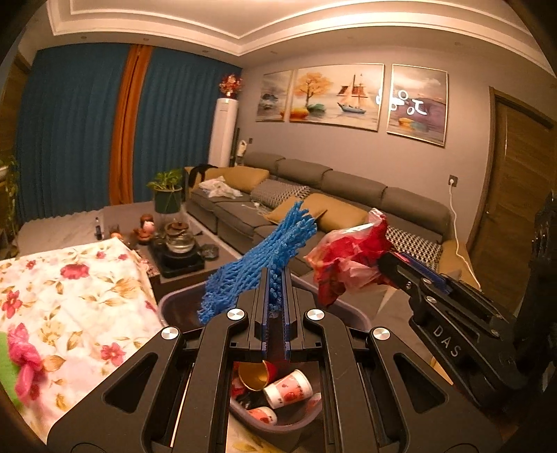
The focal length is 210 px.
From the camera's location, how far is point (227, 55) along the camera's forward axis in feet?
7.880

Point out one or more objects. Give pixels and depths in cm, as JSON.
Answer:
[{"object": "bin", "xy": [173, 306], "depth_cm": 24.1}, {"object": "sofa", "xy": [348, 195], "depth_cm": 188.6}]

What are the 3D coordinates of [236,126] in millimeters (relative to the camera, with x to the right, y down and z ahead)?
(-693, -1654, 3214)

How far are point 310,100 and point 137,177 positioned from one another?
8.269ft

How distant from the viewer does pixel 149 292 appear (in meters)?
0.333

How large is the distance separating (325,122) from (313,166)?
54.2cm

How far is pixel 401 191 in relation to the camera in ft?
5.328

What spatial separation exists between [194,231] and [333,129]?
1.749 m

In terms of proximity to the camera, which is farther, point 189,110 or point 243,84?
point 243,84

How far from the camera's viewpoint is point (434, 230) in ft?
4.598

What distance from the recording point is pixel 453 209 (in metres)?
1.380

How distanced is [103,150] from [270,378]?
3110 mm

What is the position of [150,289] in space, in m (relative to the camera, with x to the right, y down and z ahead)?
(-0.254, 0.126, 0.354)

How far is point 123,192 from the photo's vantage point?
2363 mm

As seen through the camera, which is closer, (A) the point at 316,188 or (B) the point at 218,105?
(A) the point at 316,188

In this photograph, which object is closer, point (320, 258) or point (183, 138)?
point (320, 258)

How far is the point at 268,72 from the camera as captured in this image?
8.446ft

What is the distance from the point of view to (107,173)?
212.4 cm
